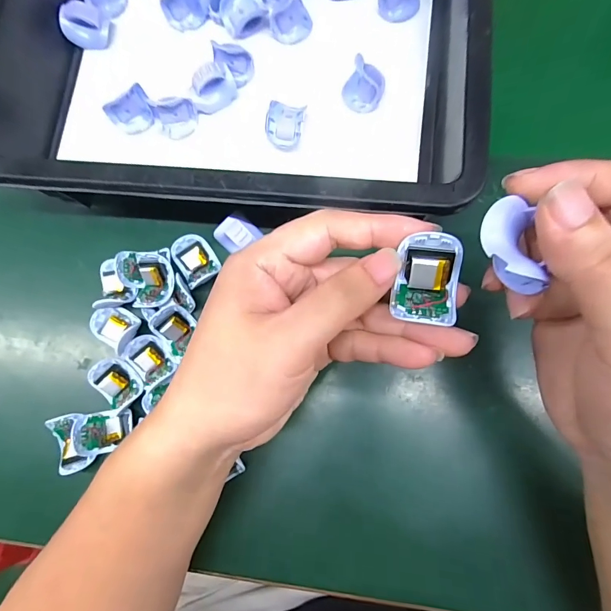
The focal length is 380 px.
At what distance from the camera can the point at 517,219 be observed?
15.5 centimetres

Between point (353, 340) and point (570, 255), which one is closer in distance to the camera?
point (570, 255)

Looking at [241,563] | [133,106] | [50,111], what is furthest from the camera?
[50,111]

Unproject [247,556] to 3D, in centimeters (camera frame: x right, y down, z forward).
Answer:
(-4.2, 18.2, 27.4)

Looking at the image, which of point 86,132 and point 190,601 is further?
point 190,601

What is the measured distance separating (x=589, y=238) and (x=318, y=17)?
1.044 ft

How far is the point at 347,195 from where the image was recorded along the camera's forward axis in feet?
0.759

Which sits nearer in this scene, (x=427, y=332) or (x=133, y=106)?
(x=427, y=332)

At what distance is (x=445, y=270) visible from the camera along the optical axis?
0.578ft

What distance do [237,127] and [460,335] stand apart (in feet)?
1.009

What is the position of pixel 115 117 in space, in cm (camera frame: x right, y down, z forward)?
(-16.1, -15.9, 32.1)

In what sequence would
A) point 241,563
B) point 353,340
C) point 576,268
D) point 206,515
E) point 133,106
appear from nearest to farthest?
point 576,268, point 353,340, point 206,515, point 241,563, point 133,106

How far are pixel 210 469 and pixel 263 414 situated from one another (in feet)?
0.189

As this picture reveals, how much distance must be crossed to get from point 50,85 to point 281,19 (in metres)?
0.222

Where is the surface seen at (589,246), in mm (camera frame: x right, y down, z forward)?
(99, -20, 132)

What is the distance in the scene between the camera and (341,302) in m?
0.166

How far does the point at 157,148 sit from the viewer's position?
15.43 inches

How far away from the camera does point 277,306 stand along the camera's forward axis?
0.176 m

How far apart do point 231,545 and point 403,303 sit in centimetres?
22.4

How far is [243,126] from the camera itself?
1.211ft

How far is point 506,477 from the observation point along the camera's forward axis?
32.1 cm

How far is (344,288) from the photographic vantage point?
168 mm

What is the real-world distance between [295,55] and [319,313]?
28.5cm
